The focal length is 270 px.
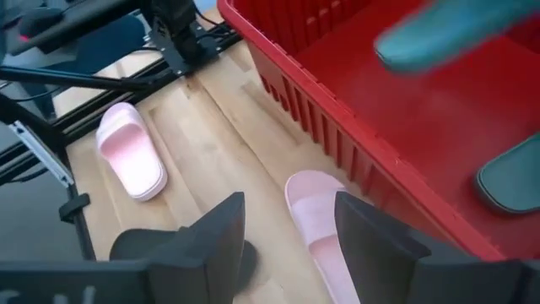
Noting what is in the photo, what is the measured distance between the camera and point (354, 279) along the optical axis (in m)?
0.089

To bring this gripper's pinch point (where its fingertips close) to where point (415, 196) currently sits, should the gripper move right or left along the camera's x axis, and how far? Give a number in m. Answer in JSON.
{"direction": "right", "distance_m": 0.118}

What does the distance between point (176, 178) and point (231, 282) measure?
1.548 feet

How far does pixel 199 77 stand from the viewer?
645 mm

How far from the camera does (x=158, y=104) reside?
0.627 meters

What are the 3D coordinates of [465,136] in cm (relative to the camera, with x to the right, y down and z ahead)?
(32.4, -2.8, 44.6)

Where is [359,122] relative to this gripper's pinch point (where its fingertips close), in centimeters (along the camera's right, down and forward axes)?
(8.4, -5.0, 17.3)

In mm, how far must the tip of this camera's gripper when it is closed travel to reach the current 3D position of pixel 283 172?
381

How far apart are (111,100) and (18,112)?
0.565 ft

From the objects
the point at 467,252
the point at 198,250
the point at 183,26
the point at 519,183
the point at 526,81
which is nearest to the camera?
the point at 198,250

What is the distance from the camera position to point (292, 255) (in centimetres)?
42.0

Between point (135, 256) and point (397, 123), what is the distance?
1.610 feet

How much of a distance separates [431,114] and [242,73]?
0.392m

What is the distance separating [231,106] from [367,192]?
1.063 ft

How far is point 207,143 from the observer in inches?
21.58

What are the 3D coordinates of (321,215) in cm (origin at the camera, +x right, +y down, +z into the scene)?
(7.7, 9.0, 39.5)

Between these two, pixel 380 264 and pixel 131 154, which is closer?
pixel 380 264

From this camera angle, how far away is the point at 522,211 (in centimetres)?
36.2

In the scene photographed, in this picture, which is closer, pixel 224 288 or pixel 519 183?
pixel 224 288

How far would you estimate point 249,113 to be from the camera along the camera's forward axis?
1.856ft

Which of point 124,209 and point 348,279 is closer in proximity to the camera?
point 348,279

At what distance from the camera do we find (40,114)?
0.573 meters

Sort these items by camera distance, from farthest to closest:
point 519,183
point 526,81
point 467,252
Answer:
1. point 526,81
2. point 519,183
3. point 467,252

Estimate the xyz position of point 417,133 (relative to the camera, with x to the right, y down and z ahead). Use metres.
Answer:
(0.255, -0.034, 0.467)

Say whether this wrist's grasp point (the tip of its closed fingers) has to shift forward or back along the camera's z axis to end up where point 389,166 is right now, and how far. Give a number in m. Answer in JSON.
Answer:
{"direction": "forward", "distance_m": 0.146}

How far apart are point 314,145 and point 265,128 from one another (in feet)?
0.340

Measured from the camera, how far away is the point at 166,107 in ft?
2.026
